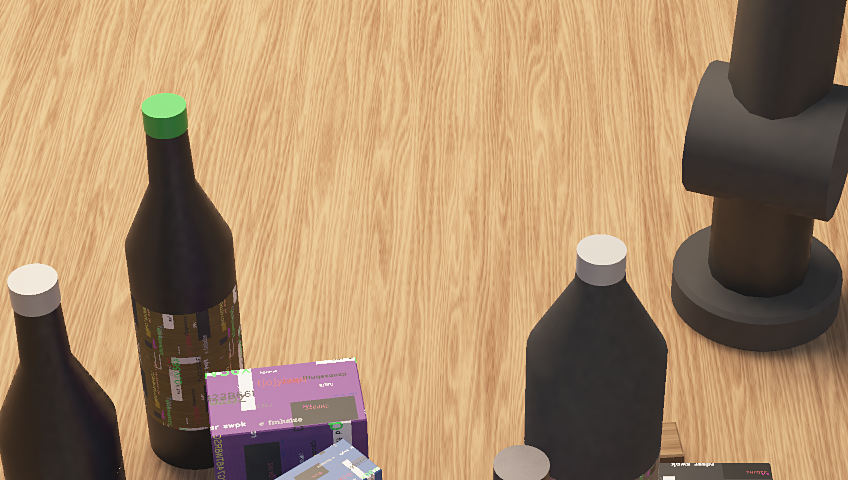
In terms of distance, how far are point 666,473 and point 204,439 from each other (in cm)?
33.8

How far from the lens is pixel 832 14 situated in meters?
1.50

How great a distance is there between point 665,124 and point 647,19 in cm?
18.2

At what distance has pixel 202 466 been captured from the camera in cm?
153.5

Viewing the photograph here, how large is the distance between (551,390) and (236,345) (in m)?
0.32

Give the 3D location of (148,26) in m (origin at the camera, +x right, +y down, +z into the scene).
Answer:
(-0.271, -0.210, 2.031)

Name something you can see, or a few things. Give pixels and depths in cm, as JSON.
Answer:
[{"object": "bottle", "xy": [597, 374], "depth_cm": 124.7}]

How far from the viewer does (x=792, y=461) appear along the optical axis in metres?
1.53

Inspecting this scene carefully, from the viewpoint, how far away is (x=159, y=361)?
1477 millimetres

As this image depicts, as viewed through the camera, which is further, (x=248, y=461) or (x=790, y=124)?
(x=790, y=124)

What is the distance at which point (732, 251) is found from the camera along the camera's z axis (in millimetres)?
1616

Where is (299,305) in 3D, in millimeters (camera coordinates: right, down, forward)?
(-102, 54, 1687)

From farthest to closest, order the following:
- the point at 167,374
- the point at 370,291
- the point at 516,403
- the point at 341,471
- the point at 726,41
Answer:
1. the point at 726,41
2. the point at 370,291
3. the point at 516,403
4. the point at 167,374
5. the point at 341,471

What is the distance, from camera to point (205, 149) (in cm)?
186.4

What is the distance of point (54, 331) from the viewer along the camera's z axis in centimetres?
124.9

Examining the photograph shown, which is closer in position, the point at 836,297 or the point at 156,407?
the point at 156,407

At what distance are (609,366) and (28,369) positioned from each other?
1.163 ft

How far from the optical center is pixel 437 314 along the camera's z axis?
167.5 centimetres
